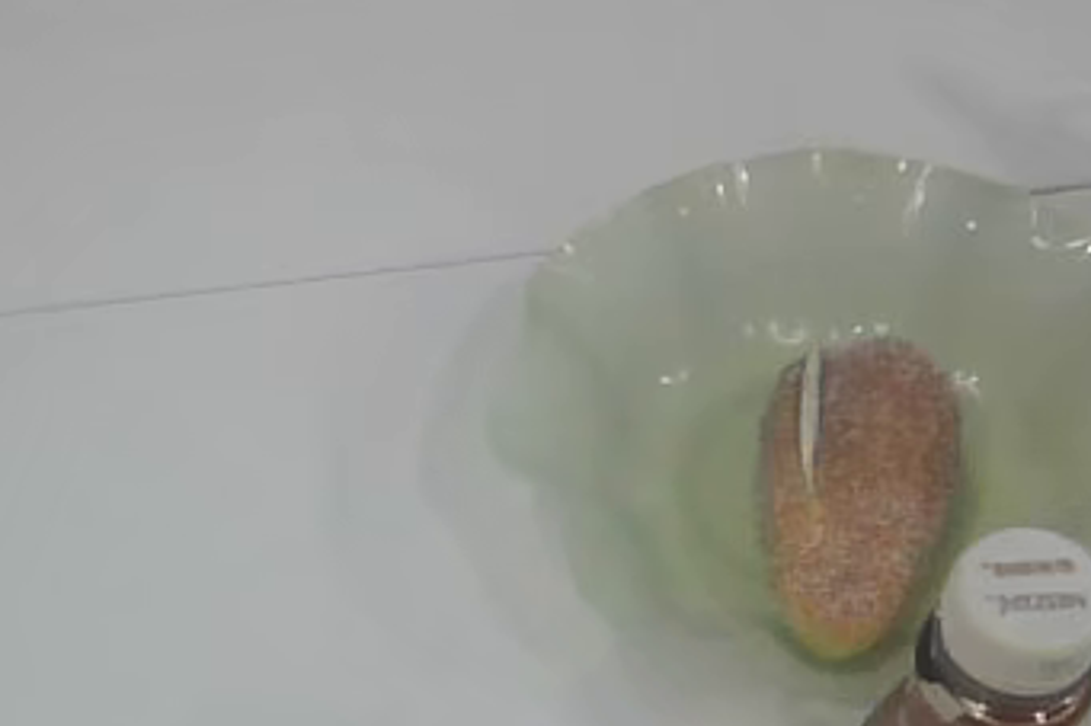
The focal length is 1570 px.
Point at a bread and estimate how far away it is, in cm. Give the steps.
Pixel: (855, 522)
Edge pixels: (859, 340), (859, 654)
Size in pixels = 654 - 340 = 314 px
Real size: about 10.1 cm
Depth = focal length * real size / size in pixels = 1570 * 10.1 / 314 = 50.5 cm
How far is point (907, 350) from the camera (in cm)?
49.7
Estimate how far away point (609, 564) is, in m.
0.508
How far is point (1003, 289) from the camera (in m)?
0.542
